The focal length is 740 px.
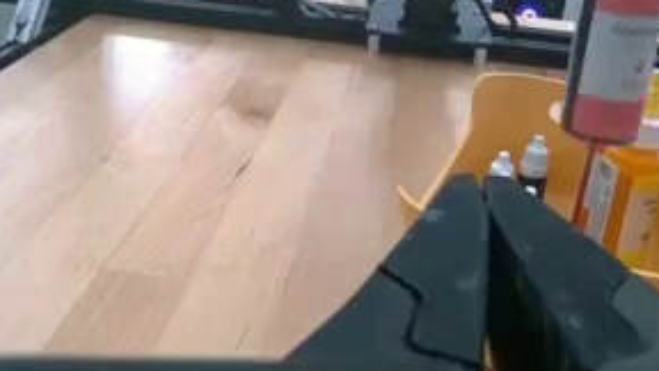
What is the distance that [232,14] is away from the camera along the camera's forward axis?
2.507 feet

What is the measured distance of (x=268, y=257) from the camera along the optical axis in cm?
41.8

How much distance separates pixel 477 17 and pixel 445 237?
2.341 feet

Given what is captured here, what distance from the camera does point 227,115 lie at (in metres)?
0.575

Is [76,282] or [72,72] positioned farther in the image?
[72,72]

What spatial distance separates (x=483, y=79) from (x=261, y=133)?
0.571 ft

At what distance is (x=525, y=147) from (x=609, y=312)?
1.406 ft

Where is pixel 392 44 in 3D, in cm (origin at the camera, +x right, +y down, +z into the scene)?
(6.4, -14.1, 73.3)

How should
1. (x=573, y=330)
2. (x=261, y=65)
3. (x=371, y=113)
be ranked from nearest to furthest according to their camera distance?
(x=573, y=330)
(x=371, y=113)
(x=261, y=65)

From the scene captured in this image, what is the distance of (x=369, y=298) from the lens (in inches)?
2.86

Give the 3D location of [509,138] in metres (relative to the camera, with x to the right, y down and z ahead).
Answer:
(0.118, -0.031, 0.480)

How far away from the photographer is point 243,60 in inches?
26.96

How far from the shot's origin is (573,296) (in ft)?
0.231

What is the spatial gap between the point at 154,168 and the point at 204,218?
71mm

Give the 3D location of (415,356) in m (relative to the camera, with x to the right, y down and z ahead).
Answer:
(0.007, 0.014, 0.062)

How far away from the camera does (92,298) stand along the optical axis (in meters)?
0.379

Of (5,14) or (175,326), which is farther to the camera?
(5,14)

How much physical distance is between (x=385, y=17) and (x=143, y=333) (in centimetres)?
47.1

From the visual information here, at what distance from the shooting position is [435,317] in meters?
0.068

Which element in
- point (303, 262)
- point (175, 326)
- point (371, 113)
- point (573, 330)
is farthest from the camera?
point (371, 113)

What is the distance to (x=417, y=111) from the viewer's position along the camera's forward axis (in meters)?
0.609

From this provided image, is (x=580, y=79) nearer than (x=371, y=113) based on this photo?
Yes

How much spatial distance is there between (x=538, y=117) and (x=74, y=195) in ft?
0.956
